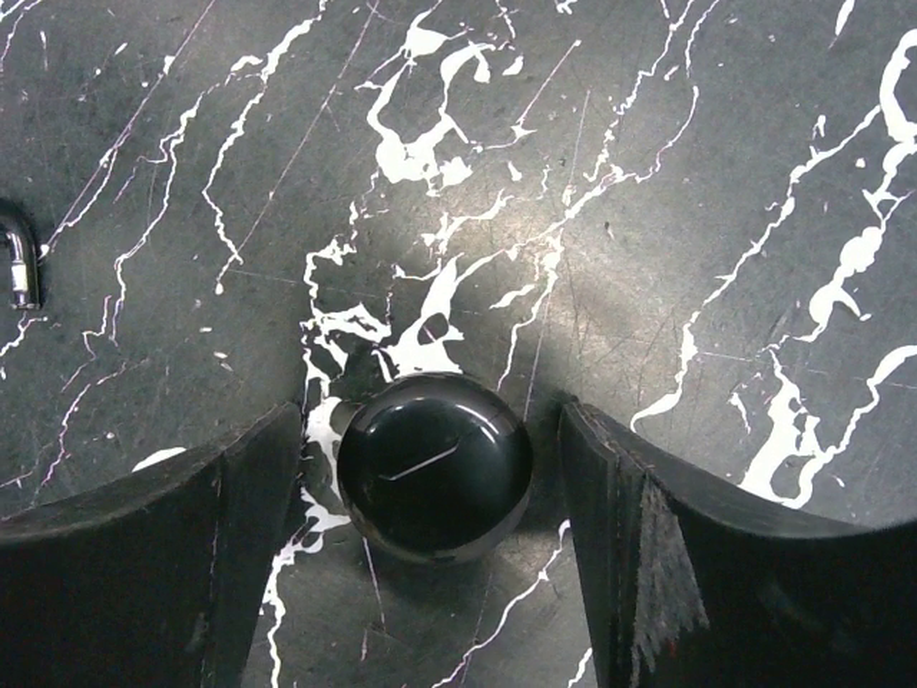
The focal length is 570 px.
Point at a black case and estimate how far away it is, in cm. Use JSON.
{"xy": [433, 465], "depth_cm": 12.7}
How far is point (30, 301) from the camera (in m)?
0.15
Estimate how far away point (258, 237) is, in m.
0.15
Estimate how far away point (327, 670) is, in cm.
16.1
